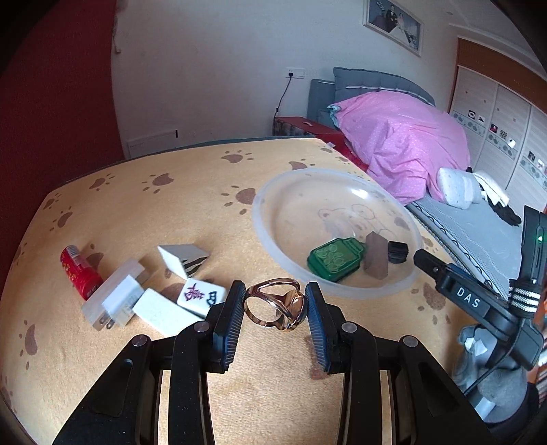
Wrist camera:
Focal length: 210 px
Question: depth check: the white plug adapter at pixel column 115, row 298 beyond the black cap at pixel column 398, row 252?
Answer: no

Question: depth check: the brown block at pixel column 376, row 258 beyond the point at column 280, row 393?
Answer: yes

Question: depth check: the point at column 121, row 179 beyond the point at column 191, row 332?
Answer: yes

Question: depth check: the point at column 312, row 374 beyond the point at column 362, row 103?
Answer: no

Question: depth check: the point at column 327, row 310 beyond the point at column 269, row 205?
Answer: no

